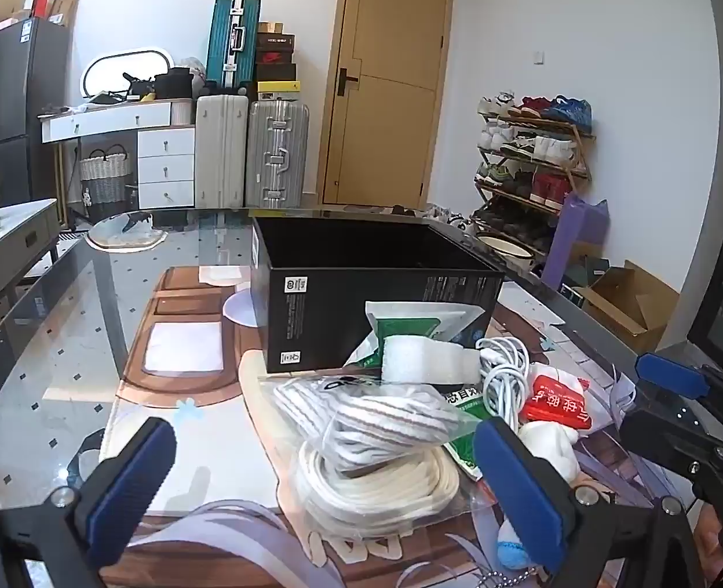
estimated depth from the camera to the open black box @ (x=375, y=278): 221 millimeters
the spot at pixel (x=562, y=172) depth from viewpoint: 1442 millimeters
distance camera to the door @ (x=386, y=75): 2336 millimeters
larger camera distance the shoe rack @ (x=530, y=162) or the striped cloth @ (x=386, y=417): the shoe rack
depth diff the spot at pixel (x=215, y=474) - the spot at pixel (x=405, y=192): -2709 millimeters
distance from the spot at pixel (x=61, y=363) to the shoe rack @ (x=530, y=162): 1905 millimeters
